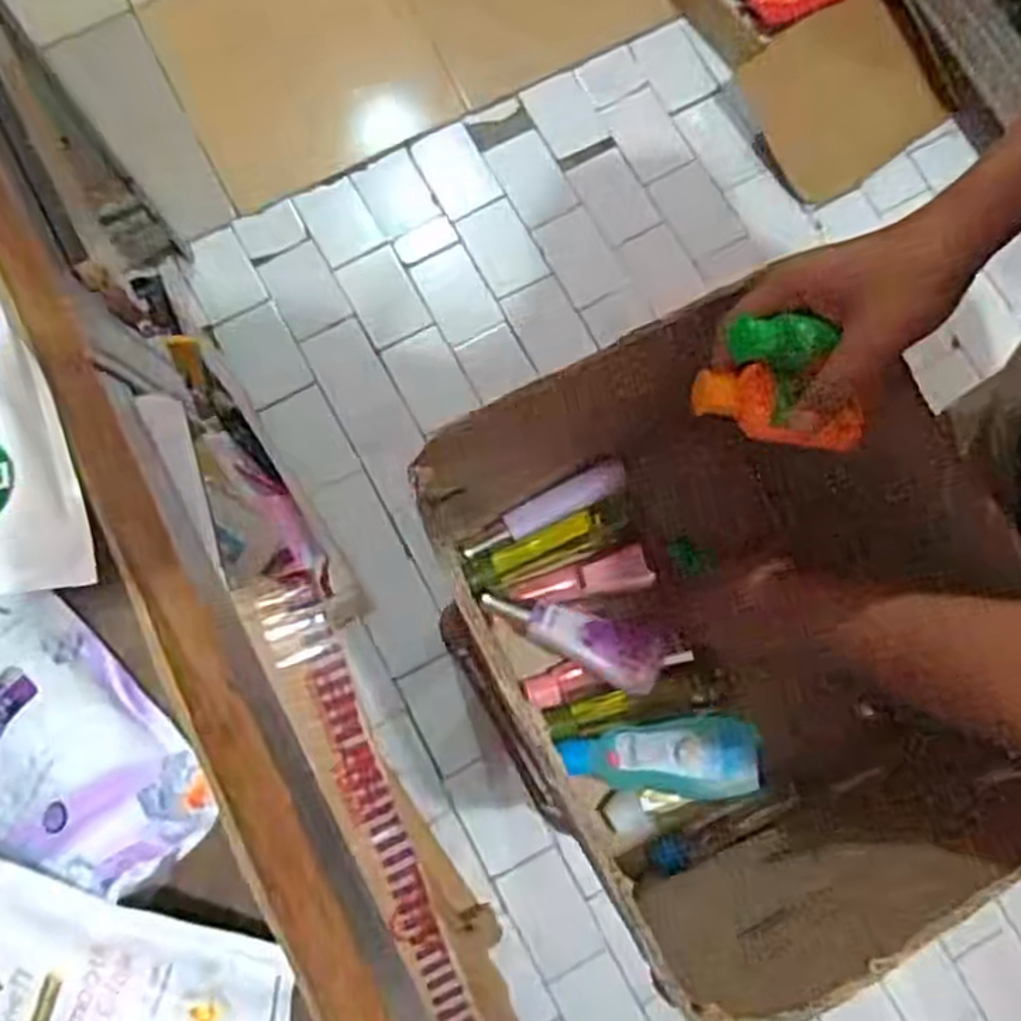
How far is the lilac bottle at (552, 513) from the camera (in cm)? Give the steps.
Endpoints: (462, 551), (624, 469)
Physical span ~ 15.9 cm
Span in the image = sqrt((624 - 462)**2 + (551 - 469)**2) = 182 px
Focal length ~ 890 px
Distance from the camera = focal length * physical span / span in the image = 890 * 15.9 / 182 = 77.8 cm
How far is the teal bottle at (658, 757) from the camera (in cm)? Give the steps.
Endpoints: (566, 770), (760, 749)
Physical span ~ 15.8 cm
Span in the image = sqrt((760 - 566)**2 + (770 - 749)**2) = 195 px
Distance from the camera = focal length * physical span / span in the image = 890 * 15.8 / 195 = 72.1 cm
